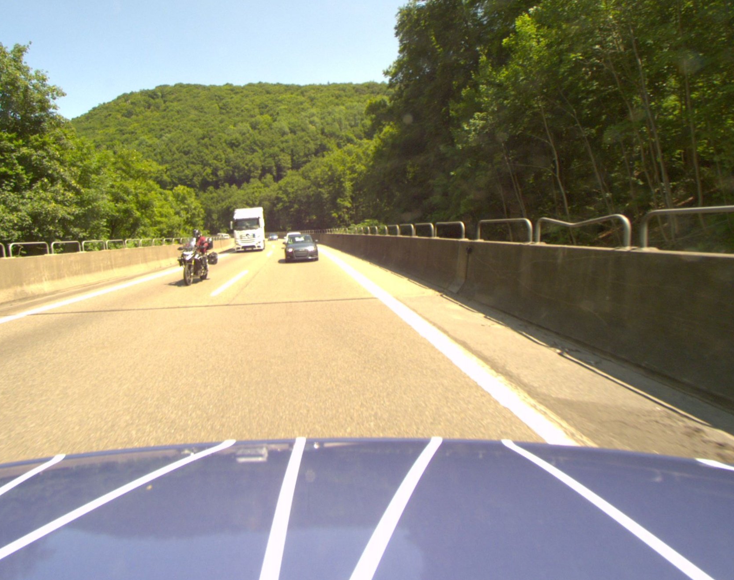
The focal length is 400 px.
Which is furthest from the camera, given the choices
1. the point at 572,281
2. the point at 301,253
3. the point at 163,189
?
the point at 163,189

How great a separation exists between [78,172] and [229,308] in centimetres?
1805

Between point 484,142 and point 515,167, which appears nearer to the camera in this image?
point 484,142

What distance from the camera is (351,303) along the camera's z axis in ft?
32.2

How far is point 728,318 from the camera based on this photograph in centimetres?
378

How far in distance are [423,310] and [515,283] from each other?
7.30 feet

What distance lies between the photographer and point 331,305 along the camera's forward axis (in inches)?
377

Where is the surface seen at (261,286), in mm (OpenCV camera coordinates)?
(-3337, -106, 12228)

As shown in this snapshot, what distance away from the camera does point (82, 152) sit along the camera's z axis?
20969mm

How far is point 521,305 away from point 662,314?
98.4 inches

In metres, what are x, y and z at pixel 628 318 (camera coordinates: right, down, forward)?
(2.64, 0.26, 4.75)

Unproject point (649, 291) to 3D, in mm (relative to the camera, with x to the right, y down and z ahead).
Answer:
(2736, -31, 4550)

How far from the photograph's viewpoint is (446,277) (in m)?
9.95

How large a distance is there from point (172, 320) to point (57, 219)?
14394mm

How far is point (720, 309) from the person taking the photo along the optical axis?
152 inches

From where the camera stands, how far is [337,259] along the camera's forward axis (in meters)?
22.9

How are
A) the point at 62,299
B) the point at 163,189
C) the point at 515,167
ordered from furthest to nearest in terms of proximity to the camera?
the point at 163,189
the point at 515,167
the point at 62,299

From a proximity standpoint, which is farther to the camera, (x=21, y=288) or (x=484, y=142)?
(x=484, y=142)

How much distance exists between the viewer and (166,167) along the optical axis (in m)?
30.0

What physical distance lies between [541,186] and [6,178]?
4096 centimetres

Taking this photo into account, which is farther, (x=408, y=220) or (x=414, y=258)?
(x=408, y=220)

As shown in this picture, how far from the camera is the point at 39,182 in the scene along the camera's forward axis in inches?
762

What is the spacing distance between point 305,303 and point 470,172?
1033 inches
